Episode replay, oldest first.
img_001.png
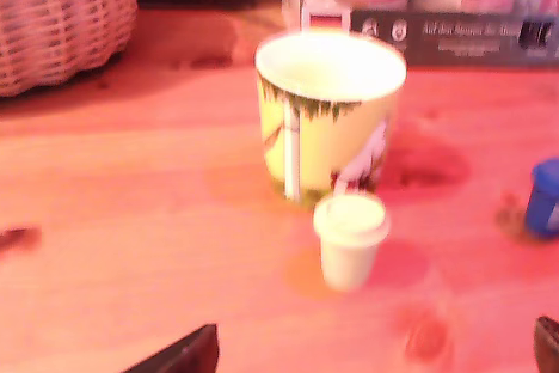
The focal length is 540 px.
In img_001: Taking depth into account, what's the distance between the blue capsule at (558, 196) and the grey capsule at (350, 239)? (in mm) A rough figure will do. 124
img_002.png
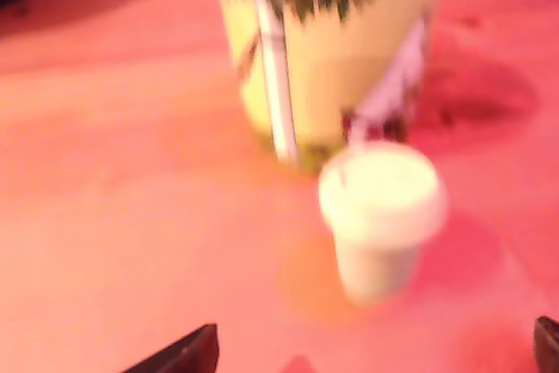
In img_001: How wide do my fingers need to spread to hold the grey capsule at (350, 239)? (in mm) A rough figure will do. 32
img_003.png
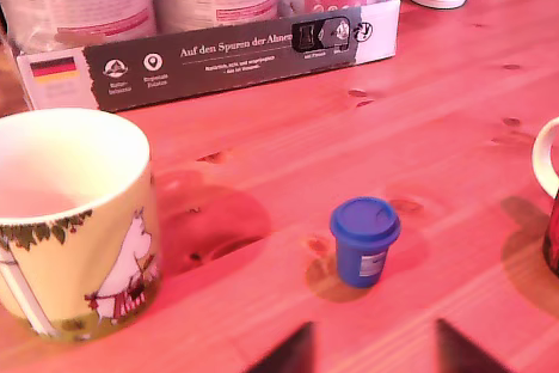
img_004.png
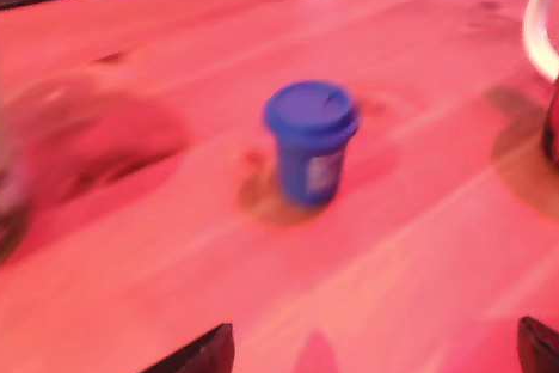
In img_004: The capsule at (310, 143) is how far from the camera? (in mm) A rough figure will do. 187
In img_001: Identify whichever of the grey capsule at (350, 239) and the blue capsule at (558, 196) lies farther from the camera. blue capsule
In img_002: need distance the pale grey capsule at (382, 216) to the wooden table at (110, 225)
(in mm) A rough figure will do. 106
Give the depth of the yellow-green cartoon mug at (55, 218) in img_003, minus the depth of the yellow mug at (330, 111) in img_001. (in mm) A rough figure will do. -70
